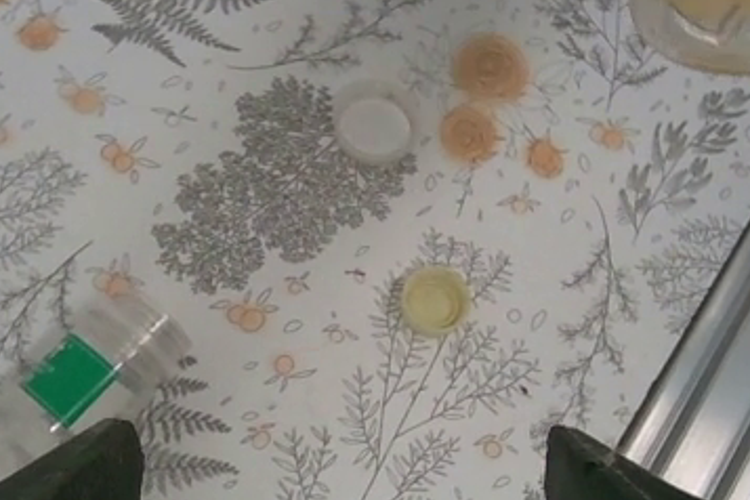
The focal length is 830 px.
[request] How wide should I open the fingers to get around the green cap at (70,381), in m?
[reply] About 0.027 m, judging by the image.
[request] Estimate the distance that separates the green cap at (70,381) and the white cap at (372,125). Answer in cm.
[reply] Roughly 19.1 cm.
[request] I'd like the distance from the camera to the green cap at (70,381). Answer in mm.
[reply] The camera is 293 mm from the green cap at (70,381).
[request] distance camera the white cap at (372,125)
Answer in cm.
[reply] Depth: 39.3 cm.
